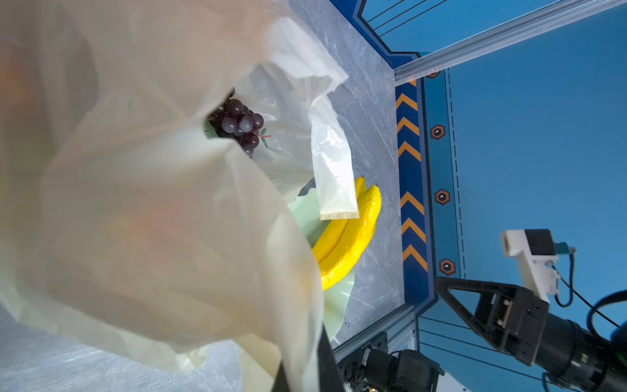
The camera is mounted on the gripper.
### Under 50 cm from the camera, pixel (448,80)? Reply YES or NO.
NO

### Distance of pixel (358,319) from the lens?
Along the camera's viewing axis, pixel (358,319) is 56.6 cm out.

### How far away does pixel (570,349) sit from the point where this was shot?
The camera sees pixel (570,349) at a depth of 27.3 cm.

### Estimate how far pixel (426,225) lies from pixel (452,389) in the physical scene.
Straight-line distance, pixel (452,389) to pixel (426,225): 43.3 cm.

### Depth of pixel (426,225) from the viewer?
Along the camera's viewing axis, pixel (426,225) is 80.5 cm out.

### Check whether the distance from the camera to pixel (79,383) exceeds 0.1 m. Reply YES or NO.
YES

